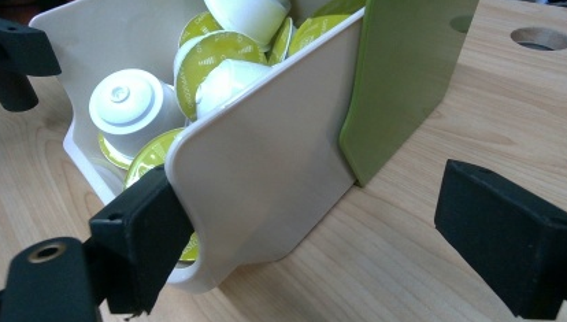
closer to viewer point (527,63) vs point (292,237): Point (292,237).
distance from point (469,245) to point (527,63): 10.7 in.
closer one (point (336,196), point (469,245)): Point (469,245).
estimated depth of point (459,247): 3.4 in.
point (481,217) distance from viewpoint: 3.0 in.
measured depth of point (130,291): 2.4 in.
